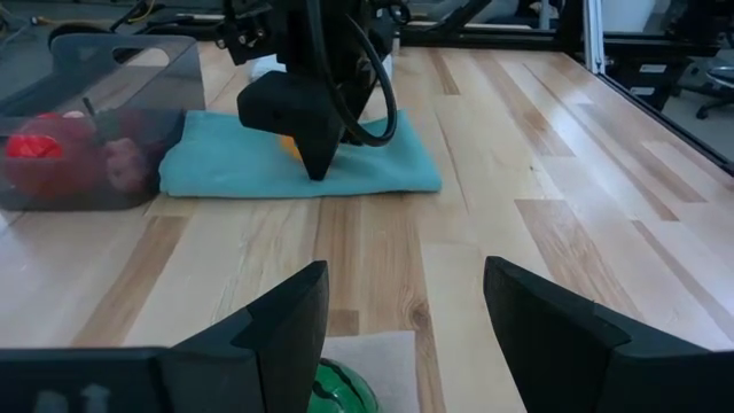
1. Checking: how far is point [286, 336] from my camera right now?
7.0 cm or so.
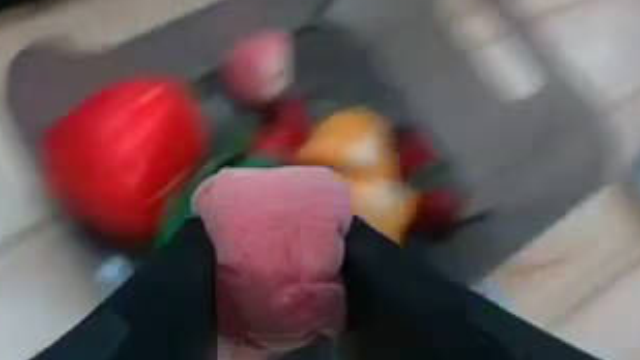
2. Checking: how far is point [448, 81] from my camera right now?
32.2 cm or so.
